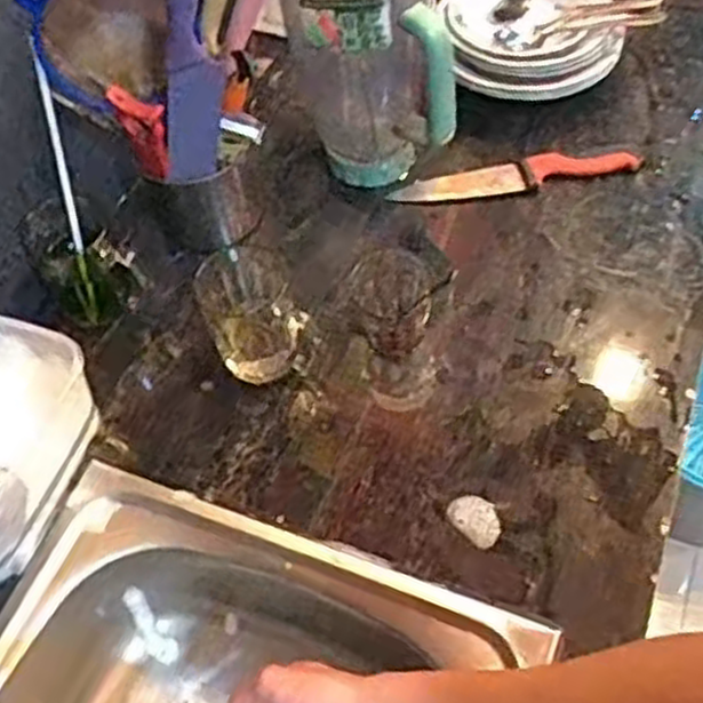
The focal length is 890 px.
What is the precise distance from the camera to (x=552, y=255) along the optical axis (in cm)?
85.6

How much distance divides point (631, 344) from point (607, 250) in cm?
11.4

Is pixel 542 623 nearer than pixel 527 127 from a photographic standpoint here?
Yes

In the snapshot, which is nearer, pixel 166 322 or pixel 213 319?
pixel 213 319

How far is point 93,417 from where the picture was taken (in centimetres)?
78.3

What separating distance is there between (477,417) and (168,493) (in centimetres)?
26.7

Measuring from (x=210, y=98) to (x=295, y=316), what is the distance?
7.74 inches

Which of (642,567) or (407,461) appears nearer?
(642,567)

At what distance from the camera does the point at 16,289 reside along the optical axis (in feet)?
2.580

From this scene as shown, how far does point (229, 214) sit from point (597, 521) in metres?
0.475

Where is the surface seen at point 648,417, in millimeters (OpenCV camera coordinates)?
(251, 55, 753)

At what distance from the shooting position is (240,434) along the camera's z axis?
30.65 inches

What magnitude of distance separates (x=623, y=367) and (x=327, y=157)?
364mm

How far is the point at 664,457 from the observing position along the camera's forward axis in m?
0.732

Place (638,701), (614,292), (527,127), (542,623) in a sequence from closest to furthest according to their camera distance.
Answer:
(638,701) → (542,623) → (614,292) → (527,127)

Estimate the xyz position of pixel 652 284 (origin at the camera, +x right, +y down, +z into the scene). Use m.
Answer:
(0.284, -0.064, 0.834)

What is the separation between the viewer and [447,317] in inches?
32.14

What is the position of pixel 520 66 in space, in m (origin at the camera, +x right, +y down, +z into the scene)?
(0.178, -0.300, 0.917)

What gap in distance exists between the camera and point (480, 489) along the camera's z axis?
723 mm

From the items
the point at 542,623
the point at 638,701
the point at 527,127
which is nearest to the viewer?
the point at 638,701

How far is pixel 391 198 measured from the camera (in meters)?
0.921

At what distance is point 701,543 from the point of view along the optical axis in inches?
61.43

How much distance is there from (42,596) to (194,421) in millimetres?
187
